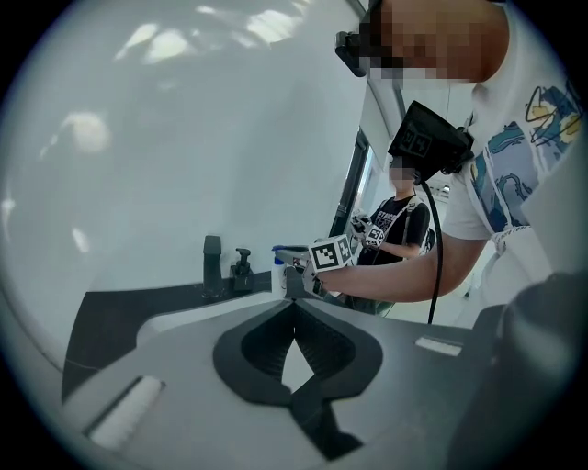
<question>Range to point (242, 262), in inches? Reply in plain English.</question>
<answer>In this image, the depth of point (242, 262) is roughly 16 inches.</answer>
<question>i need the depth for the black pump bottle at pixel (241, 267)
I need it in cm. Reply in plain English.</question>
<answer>Measured from the camera, the black pump bottle at pixel (241, 267) is 41 centimetres away.</answer>
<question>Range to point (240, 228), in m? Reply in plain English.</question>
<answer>Relative to the camera, point (240, 228) sits at a depth of 0.44 metres.</answer>
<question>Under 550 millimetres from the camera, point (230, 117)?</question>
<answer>yes</answer>
